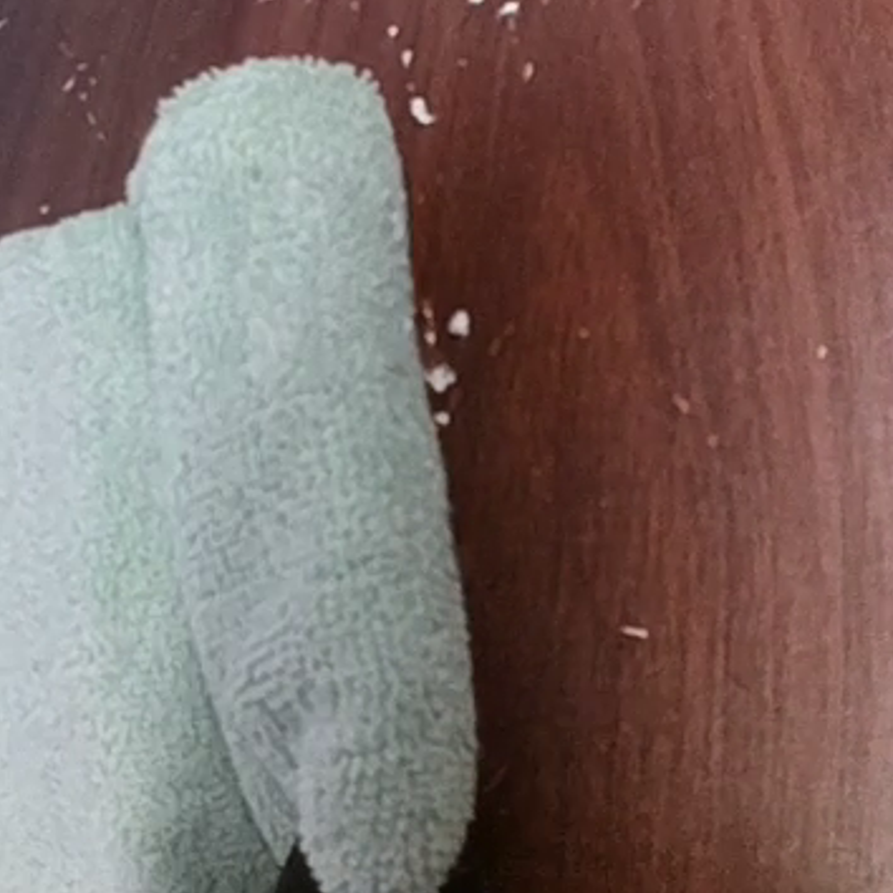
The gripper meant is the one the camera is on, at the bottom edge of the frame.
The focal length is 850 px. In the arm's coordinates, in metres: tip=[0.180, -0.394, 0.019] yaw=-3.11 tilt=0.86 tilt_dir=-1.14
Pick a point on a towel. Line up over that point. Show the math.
Towel: at (76, 614)
Going straight down, the gripper lands at: (412, 853)
Error right in the picture ≈ -0.040 m
Error up in the picture ≈ 0.031 m
Picture right, in the arm's axes = (cos(yaw), sin(yaw)) = (cos(-3.11), sin(-3.11)) = (-1.000, -0.032)
Picture up, in the arm's axes = (-sin(yaw), cos(yaw)) = (0.032, -1.000)
Move = error right × picture right + error up × picture up = -0.040 × (-1.000, -0.032) + 0.031 × (0.032, -1.000) = (0.041, -0.030) m
Target = tip + move = (0.180, -0.394) + (0.041, -0.030) = (0.221, -0.424) m
Length of the move = √(0.041² + (-0.030)²) = 0.051 m
Lined up before the move (within 0.02 m)? 0.051 ≥ 0.02, so no
